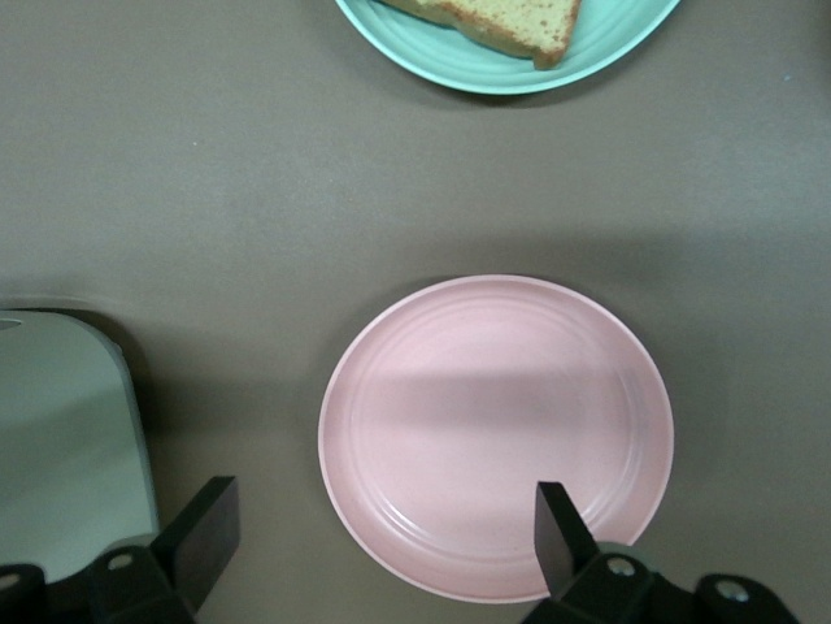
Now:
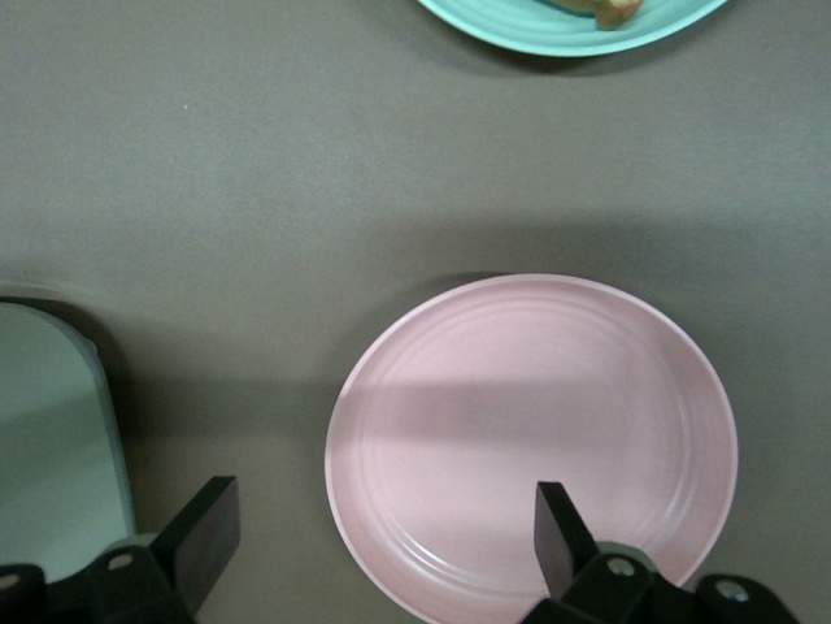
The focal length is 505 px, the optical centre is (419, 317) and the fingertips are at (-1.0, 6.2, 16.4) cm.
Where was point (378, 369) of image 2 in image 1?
[362, 362]
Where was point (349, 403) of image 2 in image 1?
[338, 393]
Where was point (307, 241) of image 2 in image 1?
[299, 253]
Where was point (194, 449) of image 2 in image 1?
[207, 439]
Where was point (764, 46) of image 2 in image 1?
[678, 78]
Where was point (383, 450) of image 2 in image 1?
[370, 434]
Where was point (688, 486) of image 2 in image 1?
[636, 461]
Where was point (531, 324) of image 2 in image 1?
[493, 319]
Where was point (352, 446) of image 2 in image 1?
[342, 431]
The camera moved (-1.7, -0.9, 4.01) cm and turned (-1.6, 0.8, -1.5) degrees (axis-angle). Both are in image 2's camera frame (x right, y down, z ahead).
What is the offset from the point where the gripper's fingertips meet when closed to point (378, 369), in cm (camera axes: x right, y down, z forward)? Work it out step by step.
Match in image 1: (362, 362)
Lens distortion: small
With the camera's turn undone = (362, 362) rotated by (1.6, -0.8, 1.5) degrees = (354, 346)
Disparity in x = 354 - 378 = -24 px
Pixels from centre = 354 - 419 = -65 px
Depth = (focal length * move right - pixels from centre * move ahead) / disparity = (505 * (-1.7) - (-65) * 4.01) / (-24) = (-858.5 - (-260.65)) / (-24) = -597.85 / (-24) = 24.9 cm
Right of the camera = (x - centre x) * depth / focal length = (378 - 419) * 24.9 / 505 = -2.0 cm
Down from the camera = (y - centre y) * depth / focal length = (369 - 317) * 24.9 / 505 = 2.6 cm
From the fingertips = (right, down, depth) - fingertips = (-2.0, 2.6, 24.9) - (-1.0, 6.2, 16.4) = (-1.0, -3.6, 8.5) cm
Is that point where the fingertips would close? no
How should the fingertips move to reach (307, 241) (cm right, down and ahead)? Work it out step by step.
Match in image 1: (299, 253)
Lens distortion: small
With the camera's turn undone = (299, 253) rotated by (1.6, -0.8, 1.5) degrees = (293, 235)
Disparity in x = 293 - 307 = -14 px
Pixels from centre = 293 - 419 = -126 px
Depth = (focal length * move right - pixels from centre * move ahead) / disparity = (505 * (-1.7) - (-126) * 4.01) / (-14) = (-858.5 - (-505.26)) / (-14) = -353.24 / (-14) = 25.2 cm
Right of the camera = (x - centre x) * depth / focal length = (307 - 419) * 25.2 / 505 = -5.6 cm
Down from the camera = (y - centre y) * depth / focal length = (241 - 317) * 25.2 / 505 = -3.8 cm
From the fingertips = (right, down, depth) - fingertips = (-5.6, -3.8, 25.2) - (-1.0, 6.2, 16.4) = (-4.6, -10.0, 8.8) cm
Is that point where the fingertips would close? no
